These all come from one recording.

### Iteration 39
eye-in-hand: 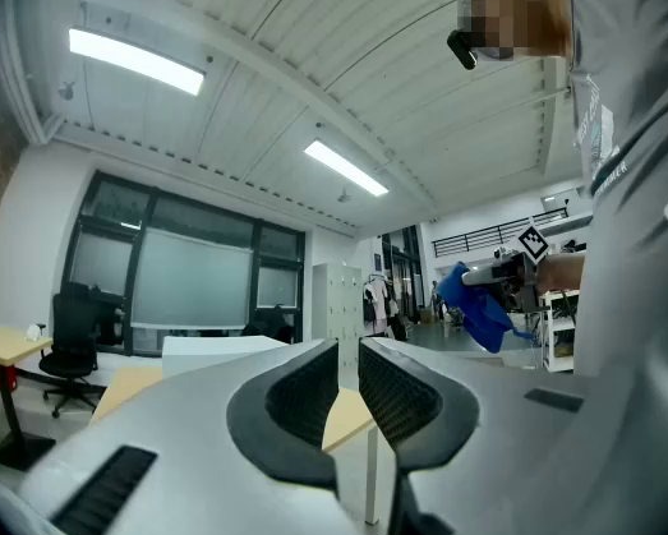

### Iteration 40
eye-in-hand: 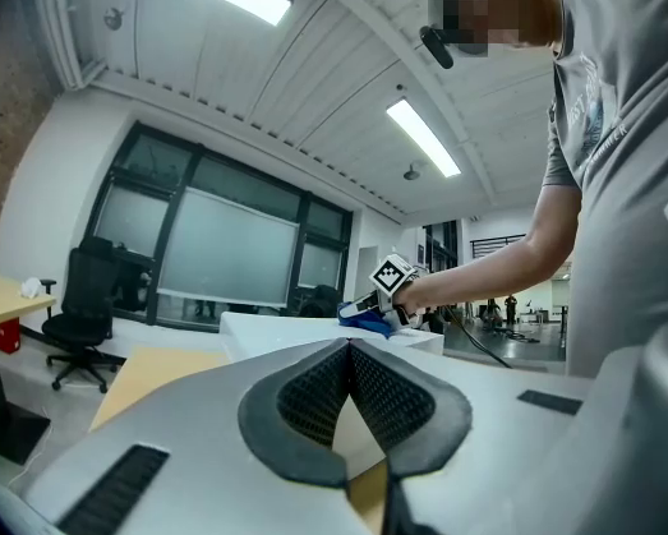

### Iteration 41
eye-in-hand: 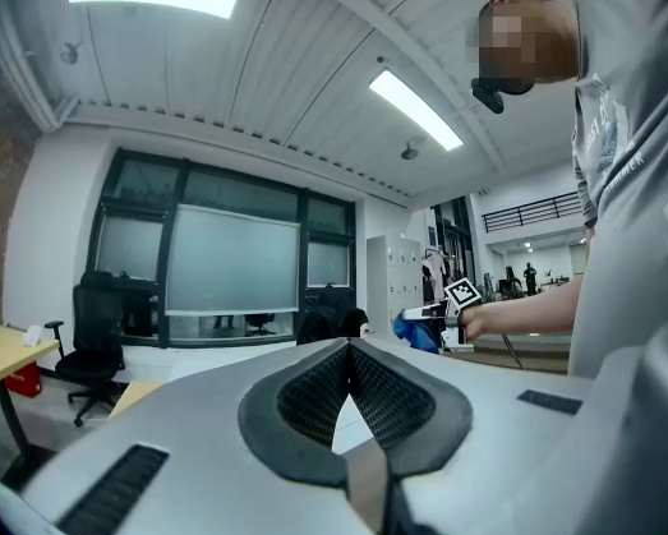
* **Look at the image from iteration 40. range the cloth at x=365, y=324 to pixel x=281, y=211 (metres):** 3.00
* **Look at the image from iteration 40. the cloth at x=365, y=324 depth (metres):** 0.47
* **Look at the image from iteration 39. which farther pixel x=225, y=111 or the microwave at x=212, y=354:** pixel x=225, y=111
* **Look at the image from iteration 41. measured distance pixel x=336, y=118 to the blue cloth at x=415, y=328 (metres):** 2.39
